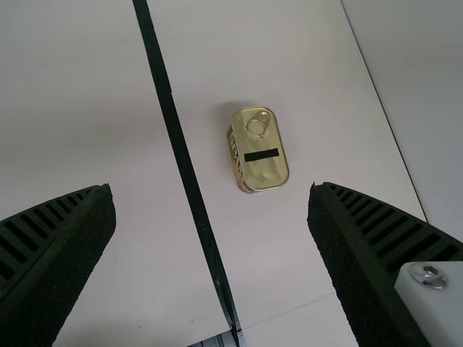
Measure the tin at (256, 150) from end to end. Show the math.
Physical span ≈ 10.0 cm
Endpoints: (246, 107), (266, 189)
Span in pixels = √((266 − 246)² + (189 − 107)²) = 84 px
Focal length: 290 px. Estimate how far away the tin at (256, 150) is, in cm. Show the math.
Depth = focal length × physical span ÷ span in pixels = 290 × 10.0 ÷ 84 = 34.5 cm
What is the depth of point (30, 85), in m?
0.35
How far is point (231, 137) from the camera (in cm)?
35.4
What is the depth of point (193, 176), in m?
0.36
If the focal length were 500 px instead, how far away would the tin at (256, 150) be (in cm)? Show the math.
Depth = focal length × physical span ÷ span in pixels = 500 × 10.0 ÷ 84 = 59.5 cm
